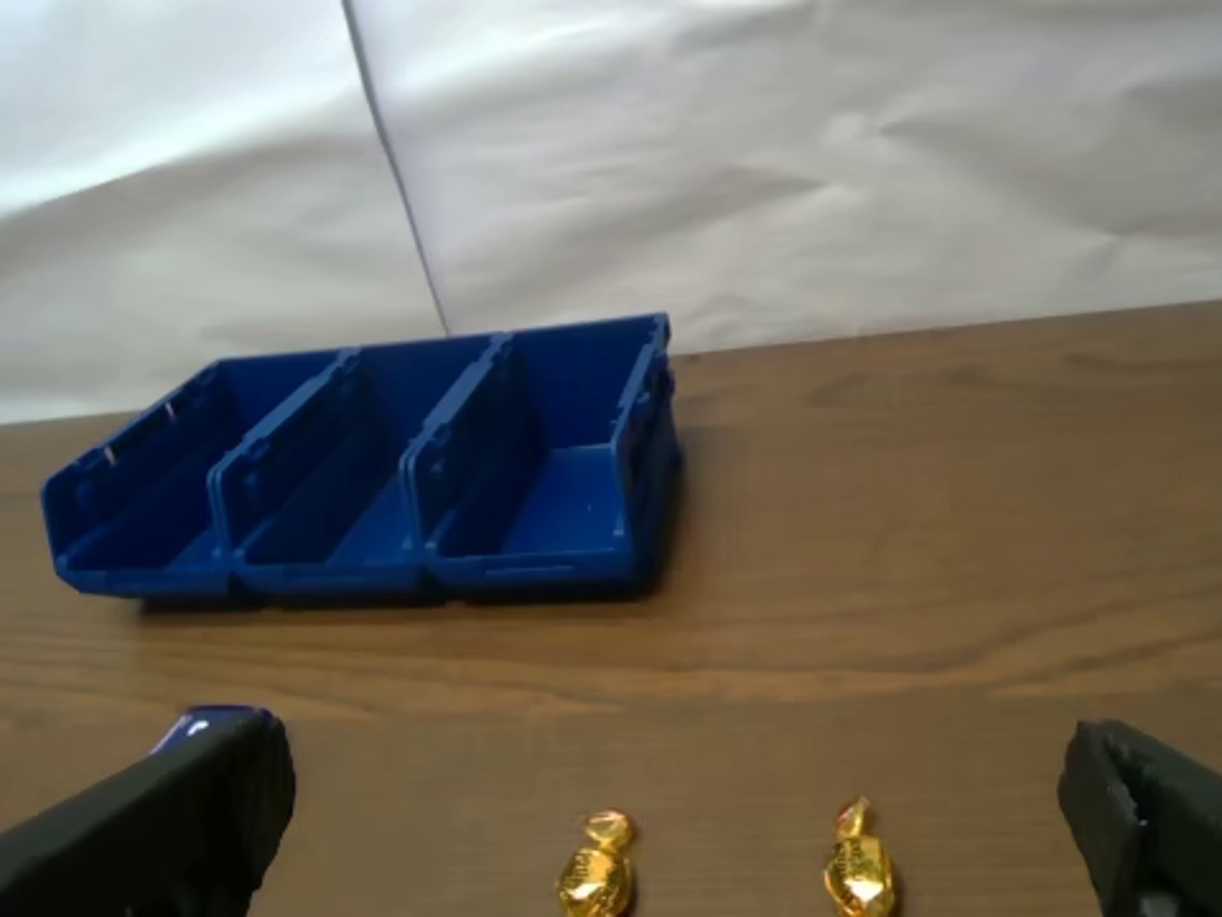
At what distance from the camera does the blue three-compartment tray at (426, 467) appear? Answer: Its depth is about 14.8 in.
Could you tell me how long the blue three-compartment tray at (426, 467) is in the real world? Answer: Roughly 12.4 in.
